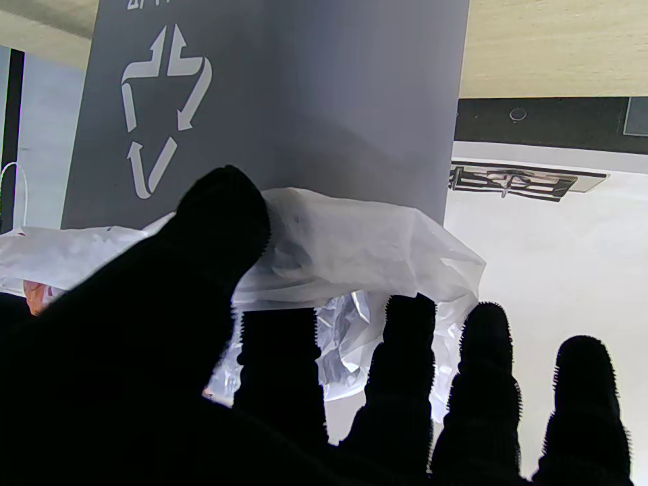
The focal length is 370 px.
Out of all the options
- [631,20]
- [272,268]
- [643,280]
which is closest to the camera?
[272,268]

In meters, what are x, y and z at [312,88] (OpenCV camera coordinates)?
(-0.004, -0.059, 0.142)

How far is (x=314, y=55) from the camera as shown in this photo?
5.60 inches

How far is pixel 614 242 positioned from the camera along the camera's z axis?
1.505 feet

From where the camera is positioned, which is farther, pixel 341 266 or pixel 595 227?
pixel 595 227

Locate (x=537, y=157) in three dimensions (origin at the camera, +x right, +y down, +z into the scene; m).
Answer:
(0.294, -0.117, 0.490)

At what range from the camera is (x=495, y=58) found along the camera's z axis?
13.64 inches

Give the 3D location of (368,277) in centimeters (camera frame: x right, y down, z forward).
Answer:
(1.3, 1.0, 11.0)

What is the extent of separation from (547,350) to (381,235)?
48.4cm

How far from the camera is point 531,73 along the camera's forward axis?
35.8 cm

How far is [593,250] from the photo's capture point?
1.539 ft

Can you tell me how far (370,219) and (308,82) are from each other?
2.57 inches

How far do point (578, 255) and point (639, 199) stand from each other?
0.101 metres

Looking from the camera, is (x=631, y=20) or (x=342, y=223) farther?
(x=631, y=20)

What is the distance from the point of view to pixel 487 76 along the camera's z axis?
0.387m

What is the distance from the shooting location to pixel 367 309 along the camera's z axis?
0.130 m

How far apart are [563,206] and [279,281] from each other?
0.524 meters

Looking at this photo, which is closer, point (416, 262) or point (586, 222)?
point (416, 262)

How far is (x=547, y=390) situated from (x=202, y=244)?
549mm

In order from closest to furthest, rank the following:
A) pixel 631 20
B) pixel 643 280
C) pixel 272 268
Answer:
pixel 272 268
pixel 631 20
pixel 643 280

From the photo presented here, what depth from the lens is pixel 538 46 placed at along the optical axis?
30.7 centimetres

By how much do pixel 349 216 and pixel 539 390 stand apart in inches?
19.87

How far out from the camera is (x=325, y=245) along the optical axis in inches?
4.13
